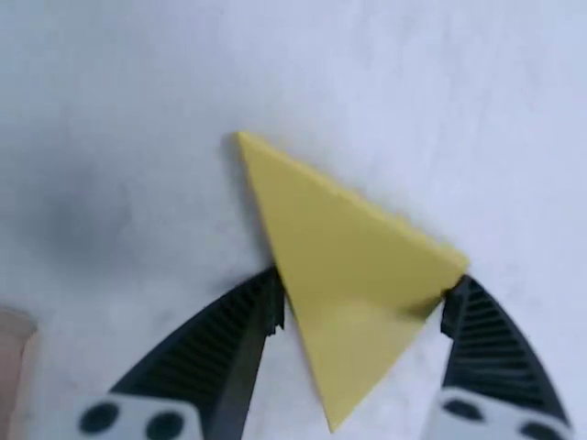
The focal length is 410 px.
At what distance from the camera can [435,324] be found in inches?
5.04

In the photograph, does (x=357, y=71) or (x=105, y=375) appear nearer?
(x=357, y=71)

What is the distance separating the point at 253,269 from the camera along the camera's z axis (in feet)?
0.41

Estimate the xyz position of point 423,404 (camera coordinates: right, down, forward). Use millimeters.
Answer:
(41, 63, 141)

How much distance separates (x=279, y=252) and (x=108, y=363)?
2.81 inches

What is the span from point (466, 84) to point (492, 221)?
0.127 feet

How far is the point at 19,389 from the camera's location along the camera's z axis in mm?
140

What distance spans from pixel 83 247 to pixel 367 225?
84 millimetres

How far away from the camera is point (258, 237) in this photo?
0.397 feet

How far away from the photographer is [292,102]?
10.7 centimetres

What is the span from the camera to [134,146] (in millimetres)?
113

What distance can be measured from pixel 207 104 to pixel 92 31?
0.03 meters

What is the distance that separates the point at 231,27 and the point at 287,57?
0.01 meters

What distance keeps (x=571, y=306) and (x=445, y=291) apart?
0.04m

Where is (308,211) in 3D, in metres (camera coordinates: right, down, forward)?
(0.002, -0.003, 0.114)

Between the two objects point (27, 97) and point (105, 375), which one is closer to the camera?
point (27, 97)

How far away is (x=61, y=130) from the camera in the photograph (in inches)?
4.40

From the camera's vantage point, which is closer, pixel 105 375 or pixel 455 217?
pixel 455 217

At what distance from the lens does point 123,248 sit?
123 millimetres

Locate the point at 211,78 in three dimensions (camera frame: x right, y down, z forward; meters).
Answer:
(-0.023, -0.036, 0.106)

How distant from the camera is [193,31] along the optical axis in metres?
0.10
